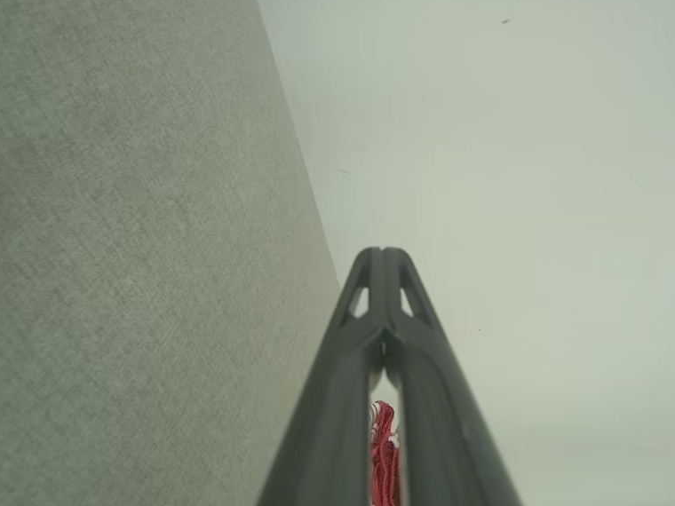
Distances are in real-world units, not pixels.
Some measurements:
I'd like to know the distance between the point at (670, 205) and the point at (83, 41). Roughly is fine.
66 cm
Q: distance between the point at (251, 83) and the point at (647, 241)? Roughly is fine.
57 cm
ok so the point at (670, 205) and the point at (251, 83), which one is further away from the camera in this shot
the point at (670, 205)
In terms of depth, which comes first from the camera: the point at (83, 41) or the point at (647, 241)?
the point at (83, 41)
what is distance of the point at (595, 116) to the camera
Roughly is fine.
50 cm
